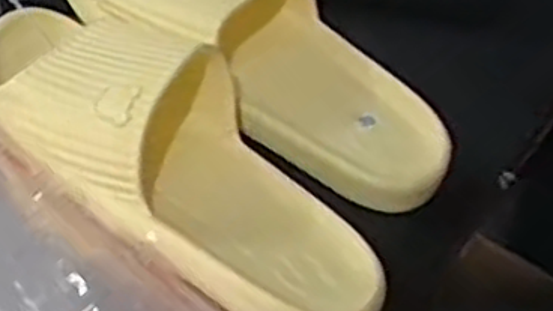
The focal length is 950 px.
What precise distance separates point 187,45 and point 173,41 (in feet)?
0.05

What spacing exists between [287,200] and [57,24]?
166mm

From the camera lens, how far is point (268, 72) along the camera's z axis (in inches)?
23.18

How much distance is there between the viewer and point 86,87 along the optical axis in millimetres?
469

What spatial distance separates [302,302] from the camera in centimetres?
46.9

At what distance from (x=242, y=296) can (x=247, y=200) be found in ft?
0.19

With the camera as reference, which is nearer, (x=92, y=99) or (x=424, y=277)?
(x=92, y=99)

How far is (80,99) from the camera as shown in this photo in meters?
0.47

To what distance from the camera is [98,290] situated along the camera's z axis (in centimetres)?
41.5

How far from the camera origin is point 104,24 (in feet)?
1.80

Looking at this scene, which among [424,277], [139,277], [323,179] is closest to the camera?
[139,277]

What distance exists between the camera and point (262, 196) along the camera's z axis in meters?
0.50

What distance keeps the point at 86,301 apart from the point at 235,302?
80 millimetres

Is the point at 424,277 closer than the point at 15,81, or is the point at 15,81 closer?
the point at 15,81

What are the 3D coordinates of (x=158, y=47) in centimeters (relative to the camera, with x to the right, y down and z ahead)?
(-6.4, -5.8, 51.1)

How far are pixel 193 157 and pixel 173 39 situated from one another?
0.228 feet

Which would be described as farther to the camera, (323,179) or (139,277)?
(323,179)

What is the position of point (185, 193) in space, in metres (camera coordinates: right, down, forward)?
(-0.046, 0.019, 0.477)

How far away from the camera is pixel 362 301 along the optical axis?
18.35 inches

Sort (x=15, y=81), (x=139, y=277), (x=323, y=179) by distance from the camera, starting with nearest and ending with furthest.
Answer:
1. (x=139, y=277)
2. (x=15, y=81)
3. (x=323, y=179)

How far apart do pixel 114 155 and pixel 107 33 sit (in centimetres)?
11.0

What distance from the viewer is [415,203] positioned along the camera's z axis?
0.55 meters

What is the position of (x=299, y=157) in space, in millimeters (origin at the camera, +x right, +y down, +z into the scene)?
(13, 1, 544)
